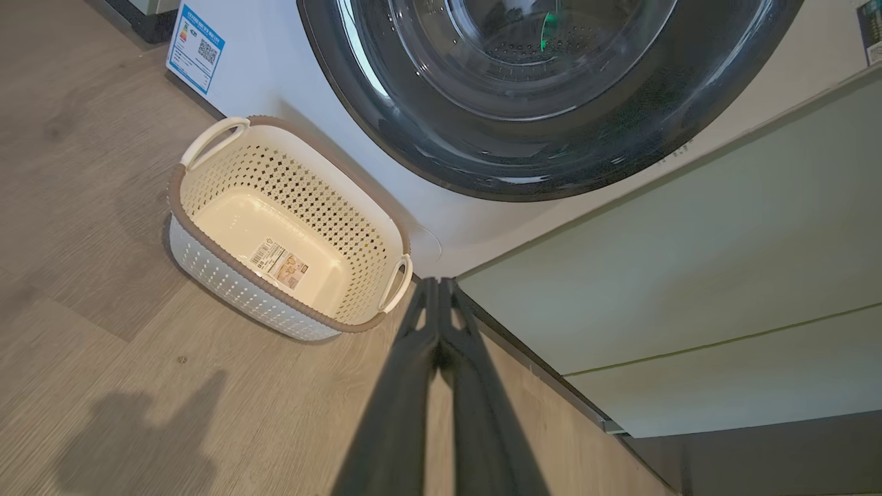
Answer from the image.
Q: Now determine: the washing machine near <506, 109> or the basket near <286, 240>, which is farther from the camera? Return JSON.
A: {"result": "basket"}
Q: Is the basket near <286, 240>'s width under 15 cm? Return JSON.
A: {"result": false}
